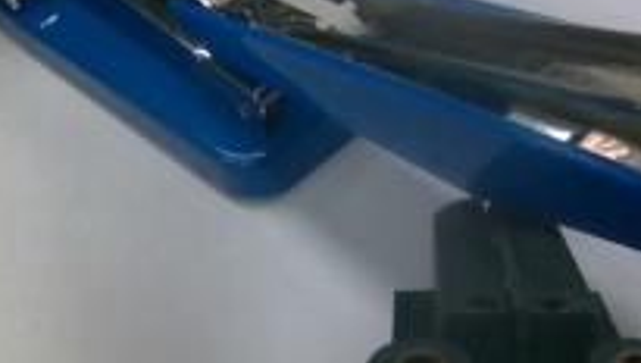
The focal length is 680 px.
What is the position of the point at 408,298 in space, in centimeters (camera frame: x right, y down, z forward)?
(1.1, 1.5, 8.5)

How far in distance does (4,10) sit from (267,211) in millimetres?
92

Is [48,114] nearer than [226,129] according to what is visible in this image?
No

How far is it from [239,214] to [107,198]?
29mm

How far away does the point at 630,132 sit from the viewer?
7.4cm

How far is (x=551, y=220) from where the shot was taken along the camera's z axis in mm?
82

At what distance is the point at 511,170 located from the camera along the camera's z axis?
0.267 ft

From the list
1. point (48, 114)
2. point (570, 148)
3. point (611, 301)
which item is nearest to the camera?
point (570, 148)

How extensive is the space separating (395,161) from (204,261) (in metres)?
0.044

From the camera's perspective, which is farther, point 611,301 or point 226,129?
point 226,129

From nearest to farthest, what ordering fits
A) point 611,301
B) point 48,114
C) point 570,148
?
1. point 570,148
2. point 611,301
3. point 48,114

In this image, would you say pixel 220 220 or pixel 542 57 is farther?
pixel 220 220

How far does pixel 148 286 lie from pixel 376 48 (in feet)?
0.223

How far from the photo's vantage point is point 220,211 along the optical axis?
0.145 meters

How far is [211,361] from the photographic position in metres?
0.124

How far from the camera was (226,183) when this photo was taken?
0.474 ft

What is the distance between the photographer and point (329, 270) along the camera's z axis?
0.132 metres

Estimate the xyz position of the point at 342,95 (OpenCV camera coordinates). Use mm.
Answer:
(3, -12, 97)

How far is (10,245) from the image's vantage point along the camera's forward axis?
14.7 cm

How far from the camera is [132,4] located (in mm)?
159

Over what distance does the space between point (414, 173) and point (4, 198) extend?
87 mm

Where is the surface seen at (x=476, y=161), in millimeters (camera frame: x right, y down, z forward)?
(20, -3, 85)

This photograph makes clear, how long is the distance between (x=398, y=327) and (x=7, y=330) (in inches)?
3.38
